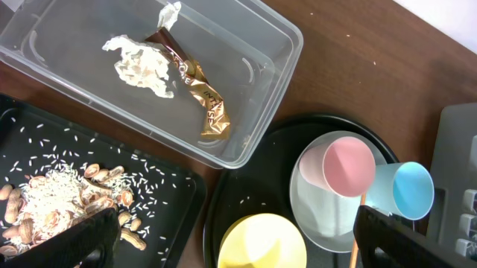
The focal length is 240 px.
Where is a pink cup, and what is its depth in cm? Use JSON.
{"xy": [337, 164], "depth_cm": 32.2}
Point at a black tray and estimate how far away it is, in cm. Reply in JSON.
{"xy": [173, 222], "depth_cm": 32.6}
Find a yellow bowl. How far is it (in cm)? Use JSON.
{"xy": [262, 244], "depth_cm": 35.0}
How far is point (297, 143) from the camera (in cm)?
38.5
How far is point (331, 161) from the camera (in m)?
0.319
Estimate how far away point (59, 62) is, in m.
0.309
